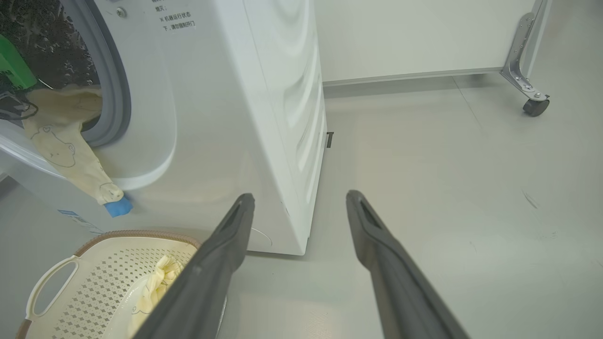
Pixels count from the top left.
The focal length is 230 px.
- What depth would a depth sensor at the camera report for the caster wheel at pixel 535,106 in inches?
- The caster wheel at pixel 535,106 sits about 25.3 inches away.
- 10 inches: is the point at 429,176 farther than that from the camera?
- yes
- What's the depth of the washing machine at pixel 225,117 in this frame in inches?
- I'd say 9.3 inches.
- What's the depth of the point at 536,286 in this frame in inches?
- The depth is 14.6 inches.
